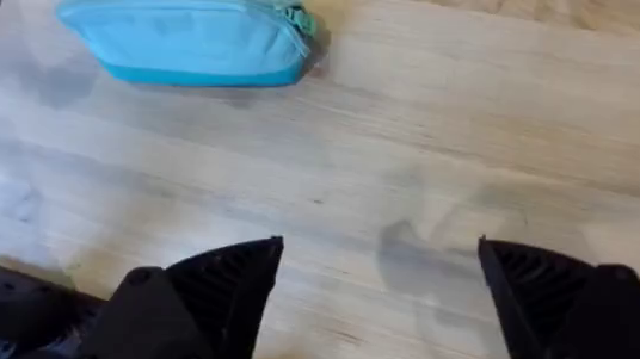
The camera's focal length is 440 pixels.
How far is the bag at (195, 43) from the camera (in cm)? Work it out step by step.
Real size ~ 23.0 cm
Opposite edges: (85, 43), (326, 43)
Apparent size = 326 - 85 = 241 px
Depth = focal length * real size / apparent size = 440 * 23.0 / 241 = 42.0 cm
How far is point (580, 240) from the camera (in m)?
0.399
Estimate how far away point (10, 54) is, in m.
0.506
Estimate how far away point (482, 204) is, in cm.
41.4
